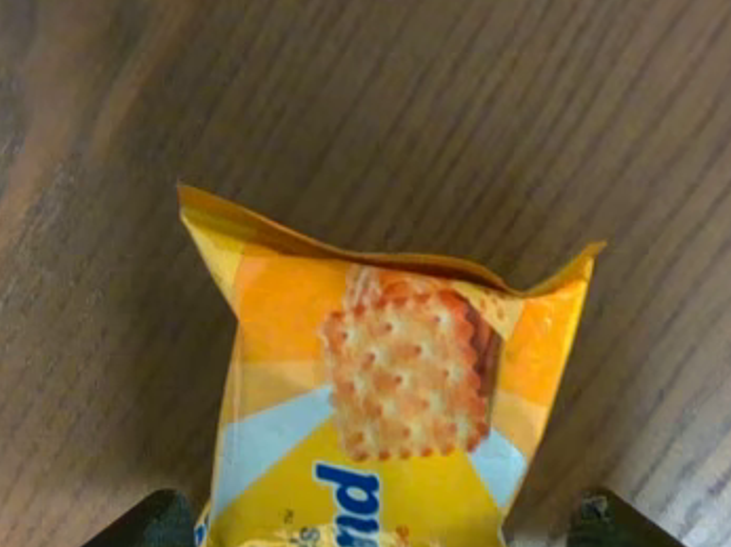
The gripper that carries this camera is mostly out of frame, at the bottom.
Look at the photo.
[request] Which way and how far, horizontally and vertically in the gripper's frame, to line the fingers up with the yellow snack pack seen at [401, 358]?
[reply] 4 mm right / 22 mm up
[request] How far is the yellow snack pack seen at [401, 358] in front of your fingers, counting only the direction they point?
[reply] ~14 mm
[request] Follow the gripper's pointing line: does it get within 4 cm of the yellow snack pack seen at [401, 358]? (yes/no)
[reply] yes
